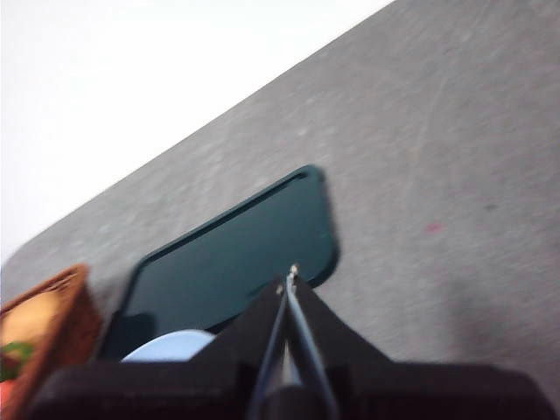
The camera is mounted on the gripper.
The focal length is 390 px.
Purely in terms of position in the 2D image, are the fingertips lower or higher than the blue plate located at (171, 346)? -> The fingertips are higher in the 2D image.
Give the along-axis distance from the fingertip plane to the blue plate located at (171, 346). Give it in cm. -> Around 13.8 cm to go.
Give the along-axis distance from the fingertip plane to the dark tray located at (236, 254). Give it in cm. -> Around 23.1 cm to go.
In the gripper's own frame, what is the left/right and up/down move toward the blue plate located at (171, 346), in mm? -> Move 88 mm to the left and 134 mm down.
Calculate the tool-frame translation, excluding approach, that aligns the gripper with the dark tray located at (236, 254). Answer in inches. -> The sideways and vertical offset from the gripper's axis to the dark tray located at (236, 254) is 1.9 in to the left and 4.1 in down.
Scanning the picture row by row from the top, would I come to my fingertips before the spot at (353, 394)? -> Yes.
